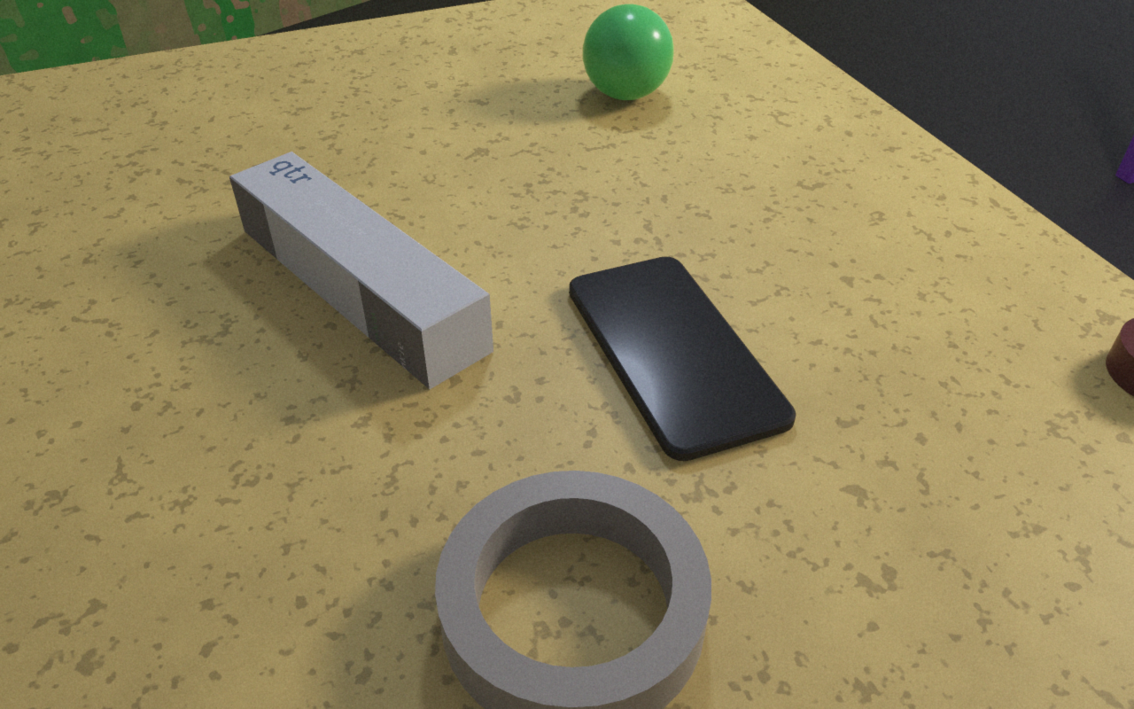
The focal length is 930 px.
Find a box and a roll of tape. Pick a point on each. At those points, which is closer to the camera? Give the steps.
Box: at (366, 268), depth ≈ 47.3 cm
Roll of tape: at (582, 514), depth ≈ 39.1 cm
Compare the depths: 39.1 < 47.3
Answer: roll of tape
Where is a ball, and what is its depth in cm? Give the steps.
Position in the image: (628, 51)
Edge pixels: (582, 51), (673, 51)
Size in the image = 673 − 582 = 91 px
Physical size ≈ 6.5 cm
Distance = focal length × physical size ÷ size in the image = 930 × 6.5 ÷ 91 = 66.4 cm
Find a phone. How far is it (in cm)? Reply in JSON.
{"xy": [679, 359], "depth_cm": 47.0}
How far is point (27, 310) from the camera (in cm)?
51.1
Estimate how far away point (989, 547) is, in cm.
39.6
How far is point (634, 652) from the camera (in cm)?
33.3
